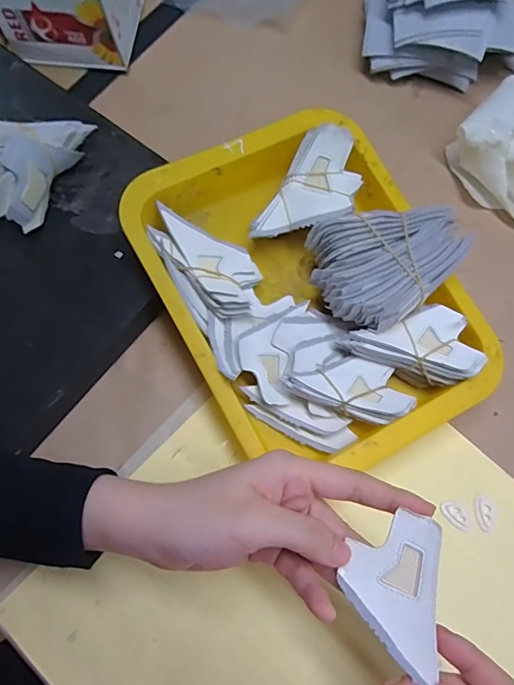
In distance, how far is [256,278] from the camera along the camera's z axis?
0.372 m

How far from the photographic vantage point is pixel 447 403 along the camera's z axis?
326 millimetres

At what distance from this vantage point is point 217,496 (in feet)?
0.776

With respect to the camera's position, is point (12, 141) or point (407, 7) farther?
point (407, 7)

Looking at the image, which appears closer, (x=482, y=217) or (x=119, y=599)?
(x=119, y=599)

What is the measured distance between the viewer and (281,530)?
8.82 inches

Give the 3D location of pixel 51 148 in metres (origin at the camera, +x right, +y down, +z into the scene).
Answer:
(-0.150, -0.140, 0.382)

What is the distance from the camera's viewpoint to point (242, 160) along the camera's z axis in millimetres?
379

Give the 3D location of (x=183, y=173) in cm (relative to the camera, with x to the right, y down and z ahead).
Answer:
(-5.2, -11.9, 36.6)

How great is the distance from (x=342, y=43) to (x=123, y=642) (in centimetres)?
53.8

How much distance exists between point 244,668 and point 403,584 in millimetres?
145

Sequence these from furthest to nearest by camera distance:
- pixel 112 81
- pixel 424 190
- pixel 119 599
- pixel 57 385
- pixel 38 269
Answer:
pixel 112 81 > pixel 424 190 > pixel 38 269 > pixel 57 385 > pixel 119 599

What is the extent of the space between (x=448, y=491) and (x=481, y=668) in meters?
0.137

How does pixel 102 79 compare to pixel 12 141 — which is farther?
pixel 102 79

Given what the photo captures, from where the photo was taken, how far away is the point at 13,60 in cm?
46.5

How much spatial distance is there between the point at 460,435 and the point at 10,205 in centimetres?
36.4

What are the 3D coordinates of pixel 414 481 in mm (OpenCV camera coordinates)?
(116, 103, 340)

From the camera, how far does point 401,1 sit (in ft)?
1.444

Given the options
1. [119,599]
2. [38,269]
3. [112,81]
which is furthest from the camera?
[112,81]

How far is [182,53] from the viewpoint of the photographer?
488 mm

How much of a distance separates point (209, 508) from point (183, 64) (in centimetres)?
42.4

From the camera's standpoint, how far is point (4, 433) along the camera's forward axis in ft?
1.106

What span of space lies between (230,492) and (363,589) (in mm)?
83
